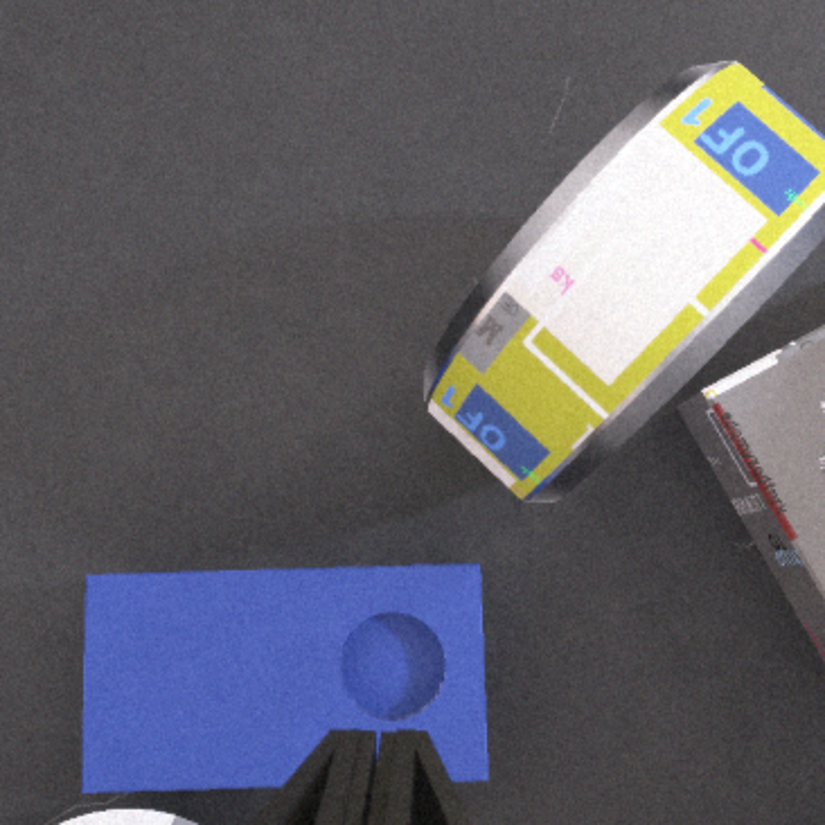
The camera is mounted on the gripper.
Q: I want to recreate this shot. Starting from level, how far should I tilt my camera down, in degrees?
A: 79
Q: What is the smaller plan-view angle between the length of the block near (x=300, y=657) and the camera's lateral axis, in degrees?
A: 2
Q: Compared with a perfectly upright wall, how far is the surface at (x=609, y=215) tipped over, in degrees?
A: 78
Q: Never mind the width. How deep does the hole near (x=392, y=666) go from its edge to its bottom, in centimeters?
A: 0.5
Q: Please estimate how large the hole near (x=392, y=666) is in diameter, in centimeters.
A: 2.2
